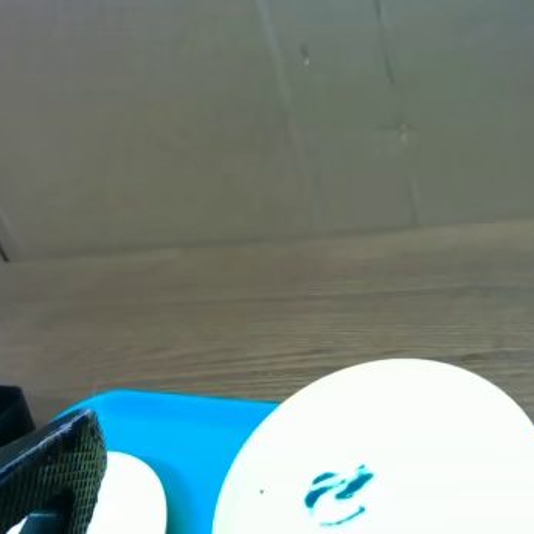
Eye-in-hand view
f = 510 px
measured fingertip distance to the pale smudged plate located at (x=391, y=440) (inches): 9.6
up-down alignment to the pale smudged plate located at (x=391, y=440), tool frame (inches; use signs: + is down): 6.7
